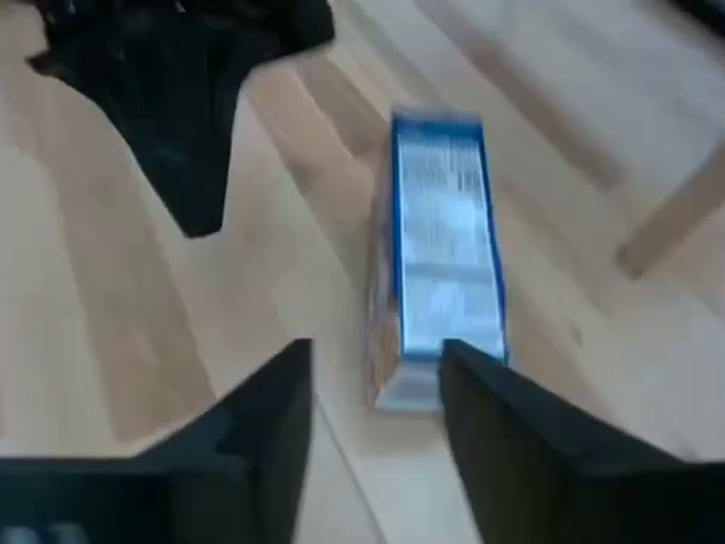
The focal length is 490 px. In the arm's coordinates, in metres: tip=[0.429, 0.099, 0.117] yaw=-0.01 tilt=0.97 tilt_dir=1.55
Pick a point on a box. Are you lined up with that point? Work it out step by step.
Box: at (436, 299)
Where the gripper would land, going straight down: (354, 485)
Gap right in the picture ≈ 0.027 m
Gap up in the picture ≈ 0.047 m
Picture right, in the arm's axes = (cos(yaw), sin(yaw)) = (cos(-0.01), sin(-0.01)) = (1.000, -0.010)
Picture up, in the arm's axes = (-sin(yaw), cos(yaw)) = (0.010, 1.000)
Move = gap right × picture right + gap up × picture up = 0.027 × (1.000, -0.010) + 0.047 × (0.010, 1.000) = (0.027, 0.047) m
New position = tip + move = (0.429, 0.099) + (0.027, 0.047) = (0.456, 0.146) m
Distance to move = √(0.027² + 0.047²) = 0.054 m
Lined up (within 0.02 m)? 0.054 ≥ 0.02, so no
